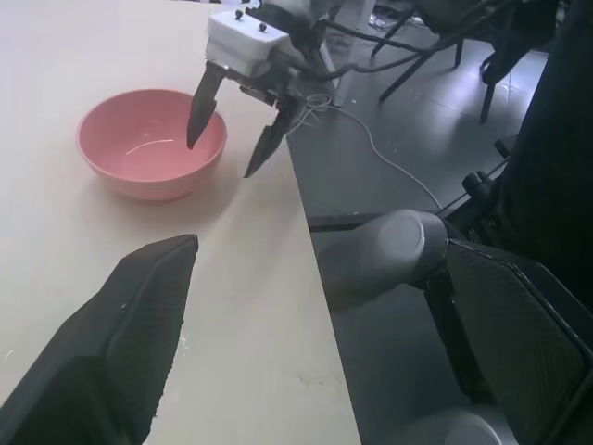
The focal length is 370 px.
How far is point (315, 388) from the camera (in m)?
0.286
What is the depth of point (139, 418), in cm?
6.6
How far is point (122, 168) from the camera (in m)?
0.374
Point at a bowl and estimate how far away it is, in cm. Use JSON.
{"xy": [132, 144], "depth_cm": 38.9}
